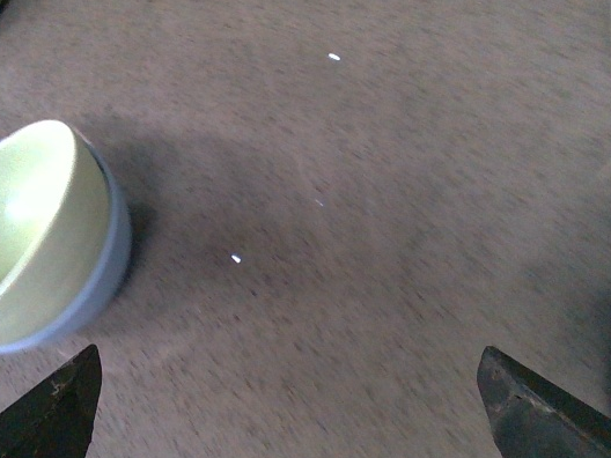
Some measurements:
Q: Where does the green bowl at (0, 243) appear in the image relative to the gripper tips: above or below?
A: In the image, the green bowl at (0, 243) is above the gripper tips.
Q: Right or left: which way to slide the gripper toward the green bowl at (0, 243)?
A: I'd say left.
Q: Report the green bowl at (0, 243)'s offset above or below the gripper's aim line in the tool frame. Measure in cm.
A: It's 7.5 cm down in the gripper's frame.
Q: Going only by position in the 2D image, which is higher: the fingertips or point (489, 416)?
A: The fingertips are higher in the 2D image.
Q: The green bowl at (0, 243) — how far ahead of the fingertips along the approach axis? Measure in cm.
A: About 18.9 cm.
